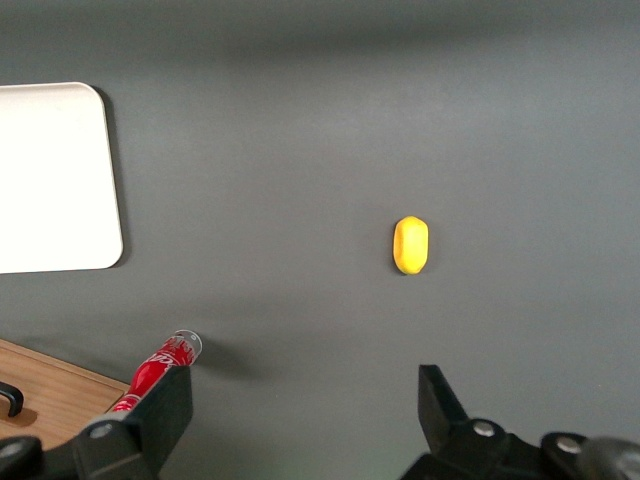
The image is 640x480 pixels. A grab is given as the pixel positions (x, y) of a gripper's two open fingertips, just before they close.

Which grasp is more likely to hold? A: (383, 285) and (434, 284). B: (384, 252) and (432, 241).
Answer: B

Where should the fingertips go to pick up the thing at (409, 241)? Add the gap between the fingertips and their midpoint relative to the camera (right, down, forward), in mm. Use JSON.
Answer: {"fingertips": [[386, 244], [430, 243]], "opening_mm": 65, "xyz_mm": [124, 5, 572]}

